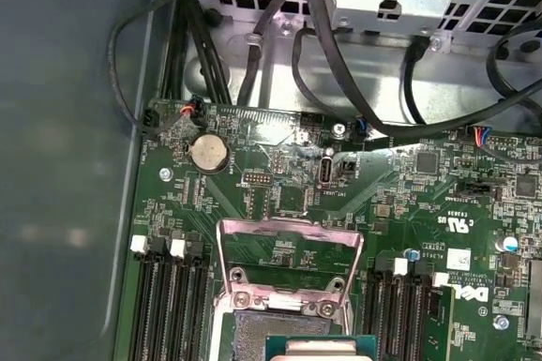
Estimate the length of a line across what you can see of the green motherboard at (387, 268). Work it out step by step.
Actual size ~ 22.5 cm
Opposite edges: (127, 268), (530, 268)
Size in pixels = 530 - 127 = 403 px
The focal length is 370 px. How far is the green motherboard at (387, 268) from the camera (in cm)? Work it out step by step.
Distance = focal length * actual size / size in pixels = 370 * 22.5 / 403 = 20.7 cm
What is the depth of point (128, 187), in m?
0.20
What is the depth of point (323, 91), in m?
0.23
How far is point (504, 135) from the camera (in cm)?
21.6
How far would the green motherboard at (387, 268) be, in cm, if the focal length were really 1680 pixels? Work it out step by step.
Distance = focal length * actual size / size in pixels = 1680 * 22.5 / 403 = 93.8 cm
